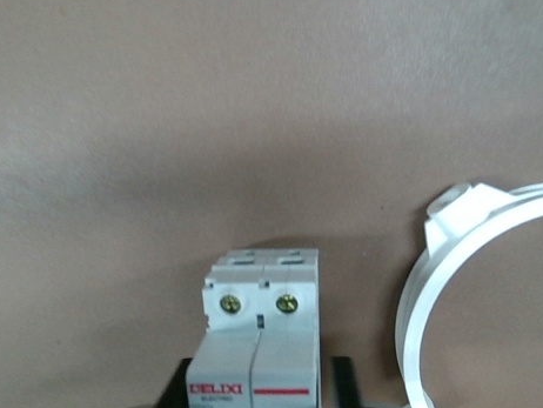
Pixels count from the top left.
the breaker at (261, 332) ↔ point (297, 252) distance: 0.041 m
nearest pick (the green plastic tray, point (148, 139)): Not in frame
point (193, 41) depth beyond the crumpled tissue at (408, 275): Not in frame
